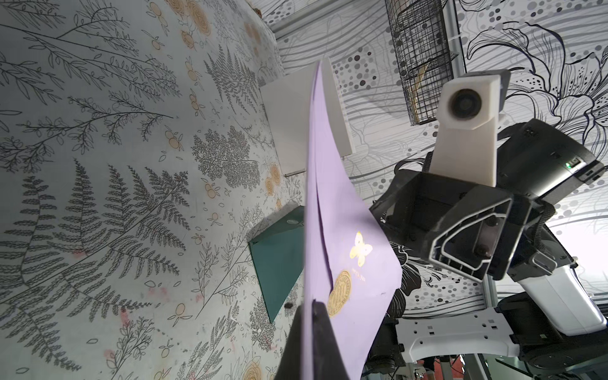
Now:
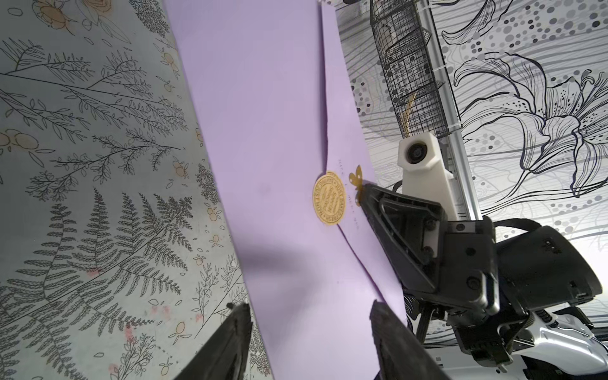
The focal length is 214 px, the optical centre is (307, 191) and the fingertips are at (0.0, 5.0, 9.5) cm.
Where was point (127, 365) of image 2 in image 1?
[124, 350]
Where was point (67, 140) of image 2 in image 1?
[36, 100]
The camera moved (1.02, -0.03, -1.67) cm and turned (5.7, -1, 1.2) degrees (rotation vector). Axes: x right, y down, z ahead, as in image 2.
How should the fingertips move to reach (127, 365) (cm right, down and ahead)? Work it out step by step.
Same point in image 1: (124, 350)
Lens distortion: small
Without the rotation = (124, 350) rotated by (-5.7, 1, -1.2) degrees = (119, 387)
Shift in y = 387 − 365 = 22 px
Pixels from centre = 387 − 191 = 196 px
Depth = (focal length × move down − pixels from centre × move ahead) ÷ shift = (214 × (-0.03) − 196 × (-1.67)) ÷ 22 = (-6.42 − (-327.32)) ÷ 22 = 320.9 ÷ 22 = 14.6 cm
Right of the camera ≈ -12.4 cm
Down from the camera ≈ 11.2 cm
Offset = (right, down, depth) − fingertips = (-12.4, 11.2, 14.6) − (0.0, 5.0, 9.5) = (-12.4, 6.2, 5.1) cm
Between the fingers? no
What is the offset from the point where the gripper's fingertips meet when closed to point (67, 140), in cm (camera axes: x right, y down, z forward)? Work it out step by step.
Same point in image 1: (36, 100)
Lens distortion: small
Without the rotation = (36, 100) rotated by (-5.7, 1, -1.2) degrees = (53, 131)
Shift in x = 53 − 67 = -14 px
Pixels from centre = 53 − 307 = -254 px
Depth = (focal length × move right − pixels from centre × move ahead) ÷ shift = (214 × 1.02 − (-254) × (-1.67)) ÷ (-14) = (218.28 − 424.18) ÷ (-14) = -205.9 ÷ (-14) = 14.7 cm
Right of the camera ≈ -16.6 cm
Down from the camera ≈ -3.3 cm
Offset = (right, down, depth) − fingertips = (-16.6, -3.3, 14.7) − (0.0, 5.0, 9.5) = (-16.6, -8.3, 5.2) cm
Between the fingers? no
